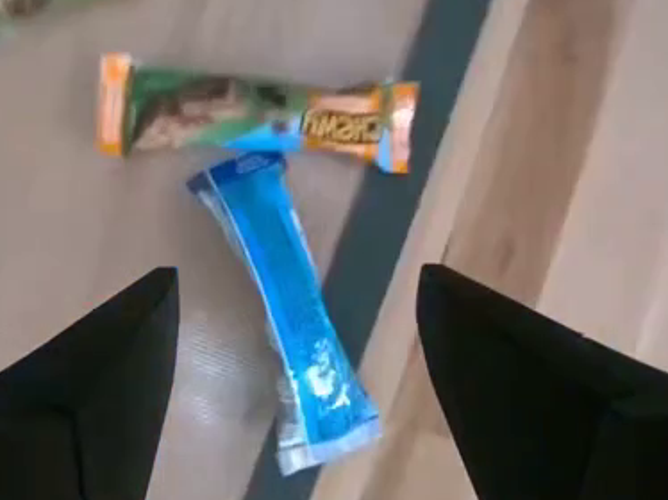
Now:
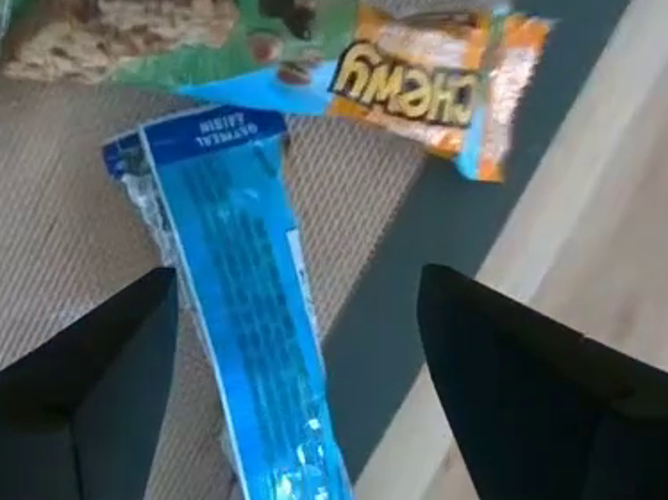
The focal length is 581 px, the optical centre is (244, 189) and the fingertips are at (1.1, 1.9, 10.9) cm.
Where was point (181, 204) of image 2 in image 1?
[230, 195]
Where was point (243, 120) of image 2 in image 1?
[260, 158]
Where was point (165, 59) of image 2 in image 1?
[215, 128]
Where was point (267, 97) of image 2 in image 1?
[270, 142]
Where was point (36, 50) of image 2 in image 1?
[150, 132]
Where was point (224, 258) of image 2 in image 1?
[259, 229]
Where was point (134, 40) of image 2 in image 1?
[199, 120]
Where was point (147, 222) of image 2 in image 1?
[213, 212]
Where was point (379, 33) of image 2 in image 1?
[321, 100]
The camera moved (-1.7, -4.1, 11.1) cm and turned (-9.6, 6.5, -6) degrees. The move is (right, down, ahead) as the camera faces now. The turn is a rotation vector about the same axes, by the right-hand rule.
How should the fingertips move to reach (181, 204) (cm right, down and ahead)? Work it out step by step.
Same point in image 1: (230, 195)
Lens distortion: small
Corrected for the turn = (230, 195) rotated by (9.6, -6.5, 6) degrees = (168, 92)
Disparity in y = 92 - 204 = -112 px
Pixels from centre = 92 - 189 = -97 px
Depth = (focal length · move down - pixels from centre · move ahead) / disparity = (581 · (-4.1) - (-97) · 11.1) / (-112) = (-2382.1 - (-1076.7)) / (-112) = -1305.4 / (-112) = 11.7 cm
Right of the camera = (x - centre x) · depth / focal length = (181 - 244) · 11.7 / 581 = -1.3 cm
Down from the camera = (y - centre y) · depth / focal length = (204 - 189) · 11.7 / 581 = 0.3 cm
From the fingertips = (right, down, depth) - fingertips = (-1.3, 0.3, 11.7) - (1.1, 1.9, 10.9) = (-2.4, -1.6, 0.8) cm
Between the fingers? maybe
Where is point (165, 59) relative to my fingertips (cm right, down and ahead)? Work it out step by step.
Same point in image 1: (215, 128)
Lens distortion: small
Corrected for the turn = (215, 128) rotated by (9.6, -6.5, 6) degrees = (158, 19)
Disparity in y = 19 - 59 = -40 px
Pixels from centre = 19 - 189 = -170 px
Depth = (focal length · move down - pixels from centre · move ahead) / disparity = (581 · (-4.1) - (-170) · 11.1) / (-40) = (-2382.1 - (-1887)) / (-40) = -495.1 / (-40) = 12.4 cm
Right of the camera = (x - centre x) · depth / focal length = (165 - 244) · 12.4 / 581 = -1.7 cm
Down from the camera = (y - centre y) · depth / focal length = (59 - 189) · 12.4 / 581 = -2.8 cm
From the fingertips = (right, down, depth) - fingertips = (-1.7, -2.8, 12.4) - (1.1, 1.9, 10.9) = (-2.8, -4.7, 1.5) cm
Between the fingers? no
